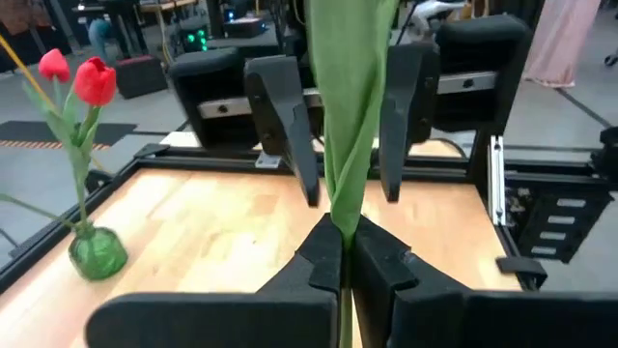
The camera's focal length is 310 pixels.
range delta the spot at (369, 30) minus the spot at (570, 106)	-287 cm
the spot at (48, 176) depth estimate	235 cm
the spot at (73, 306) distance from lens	43 cm
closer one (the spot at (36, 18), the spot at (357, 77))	the spot at (357, 77)
